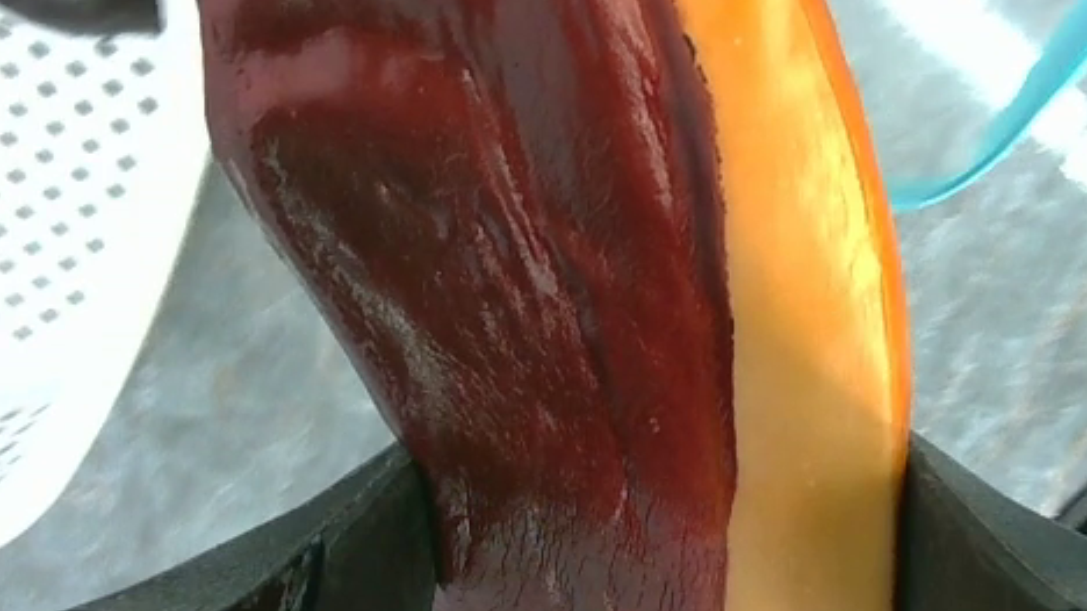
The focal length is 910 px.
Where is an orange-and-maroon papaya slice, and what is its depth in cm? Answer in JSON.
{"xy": [533, 108], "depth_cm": 10.7}
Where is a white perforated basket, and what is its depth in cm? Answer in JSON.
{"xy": [63, 149], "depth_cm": 29.7}
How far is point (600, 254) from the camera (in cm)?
11.0
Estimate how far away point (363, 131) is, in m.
0.114
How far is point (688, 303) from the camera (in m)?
0.110
